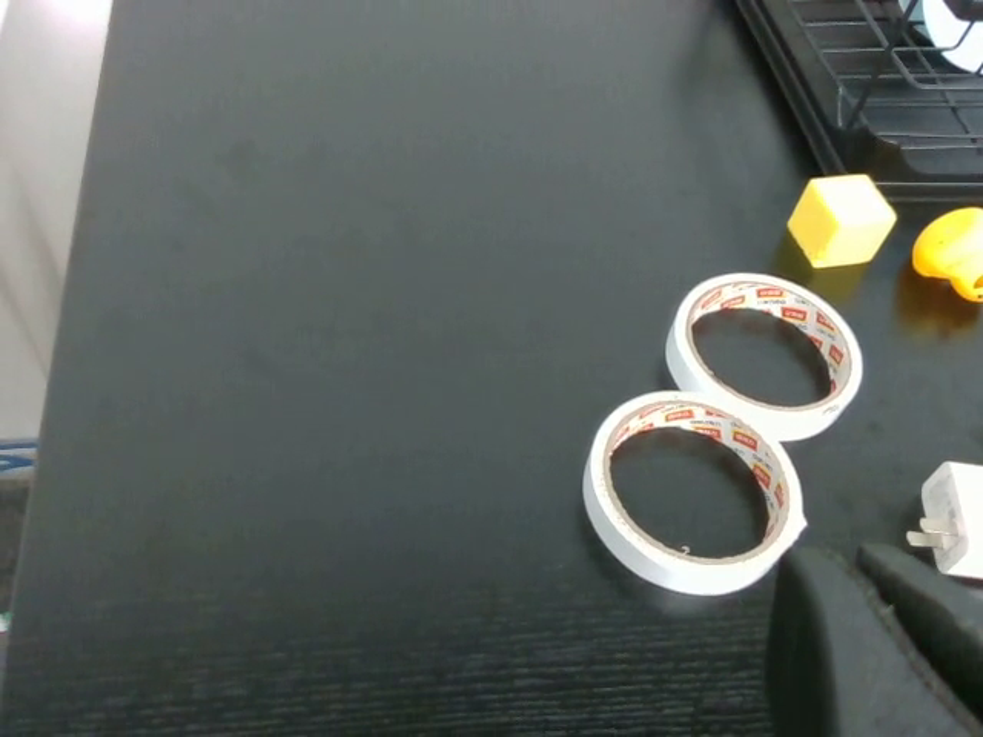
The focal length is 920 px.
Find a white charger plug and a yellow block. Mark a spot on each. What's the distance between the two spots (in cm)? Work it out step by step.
White charger plug: pixel (954, 490), depth ≈ 40.8 cm
Yellow block: pixel (840, 221), depth ≈ 50.0 cm
Offset across the image ≈ 13.4 cm
Depth offset = 50.0 - 40.8 = 9.2 cm
Total distance = √(offset across the image² + depth offset²) = √(13.4² + 9.2²) = 16.3 cm
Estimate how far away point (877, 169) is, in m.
0.55
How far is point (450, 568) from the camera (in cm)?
38.1
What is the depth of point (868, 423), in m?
0.46
